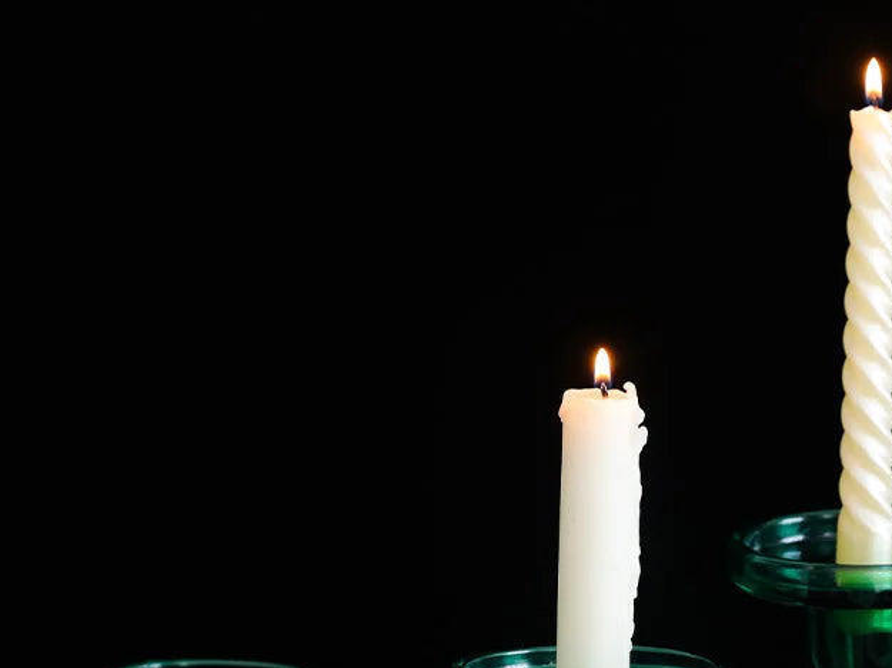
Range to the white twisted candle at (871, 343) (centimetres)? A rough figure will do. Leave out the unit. 98
